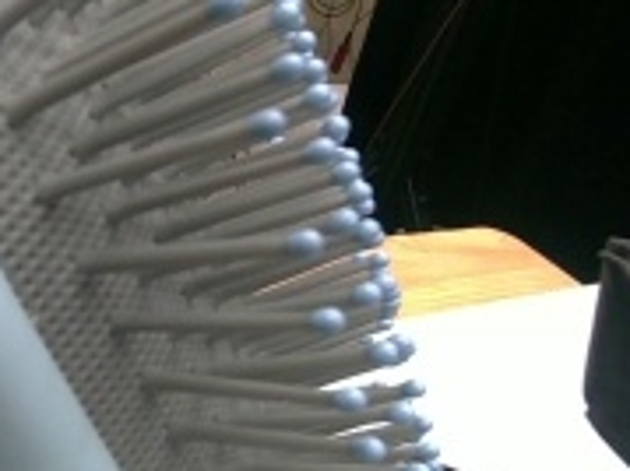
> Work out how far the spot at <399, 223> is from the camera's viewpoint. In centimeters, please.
Approx. 152.3 centimeters
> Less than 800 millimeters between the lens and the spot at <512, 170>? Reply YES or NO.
NO
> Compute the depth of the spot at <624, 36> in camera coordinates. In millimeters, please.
Approx. 1359 millimeters
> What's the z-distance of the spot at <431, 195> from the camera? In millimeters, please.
Approx. 1531 millimeters
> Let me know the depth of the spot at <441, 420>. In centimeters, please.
Approx. 34.5 centimeters
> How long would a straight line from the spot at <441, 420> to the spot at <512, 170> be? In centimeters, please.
Approx. 125.1 centimeters
